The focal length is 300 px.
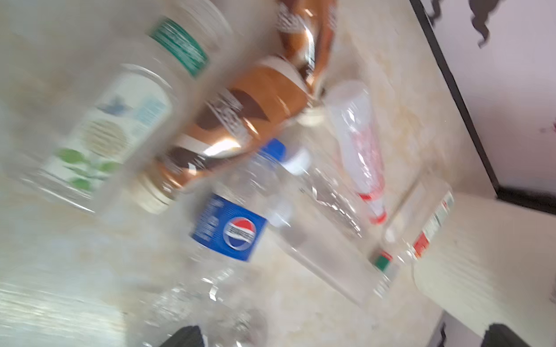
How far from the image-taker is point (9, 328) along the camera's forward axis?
0.899 feet

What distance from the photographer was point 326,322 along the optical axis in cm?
45.7

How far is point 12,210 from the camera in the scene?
0.258 meters

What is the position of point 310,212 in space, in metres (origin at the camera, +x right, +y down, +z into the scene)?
(0.046, 0.047, 0.388)

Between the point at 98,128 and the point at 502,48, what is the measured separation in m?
0.528

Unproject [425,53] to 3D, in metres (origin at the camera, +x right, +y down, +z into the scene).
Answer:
(0.232, -0.177, 0.432)

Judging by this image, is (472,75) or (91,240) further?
(472,75)

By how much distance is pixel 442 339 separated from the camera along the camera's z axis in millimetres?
709

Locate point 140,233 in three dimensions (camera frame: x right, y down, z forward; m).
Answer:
(-0.117, 0.051, 0.300)

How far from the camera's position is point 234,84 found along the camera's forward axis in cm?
26.6

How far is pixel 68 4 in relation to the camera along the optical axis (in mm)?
244

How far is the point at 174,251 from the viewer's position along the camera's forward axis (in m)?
0.319

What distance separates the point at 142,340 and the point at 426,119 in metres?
0.472

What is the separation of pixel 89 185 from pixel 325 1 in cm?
22.4

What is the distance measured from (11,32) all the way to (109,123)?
3.42 inches

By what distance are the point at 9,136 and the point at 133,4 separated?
0.122 m

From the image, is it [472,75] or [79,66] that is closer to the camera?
[79,66]

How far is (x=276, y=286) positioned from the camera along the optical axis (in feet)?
1.287

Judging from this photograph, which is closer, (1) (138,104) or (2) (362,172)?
(1) (138,104)

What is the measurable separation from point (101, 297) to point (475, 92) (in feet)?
2.064

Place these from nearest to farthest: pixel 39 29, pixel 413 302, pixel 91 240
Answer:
pixel 39 29
pixel 91 240
pixel 413 302

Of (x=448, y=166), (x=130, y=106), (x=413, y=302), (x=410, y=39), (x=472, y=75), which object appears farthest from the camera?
(x=413, y=302)

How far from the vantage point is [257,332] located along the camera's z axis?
0.393 m
